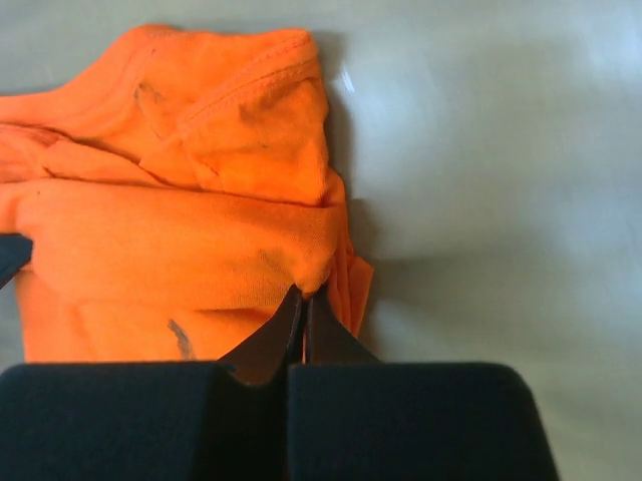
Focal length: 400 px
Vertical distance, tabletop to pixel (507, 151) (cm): 0.0
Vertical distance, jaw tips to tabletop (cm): 1.6
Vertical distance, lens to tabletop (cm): 13.5
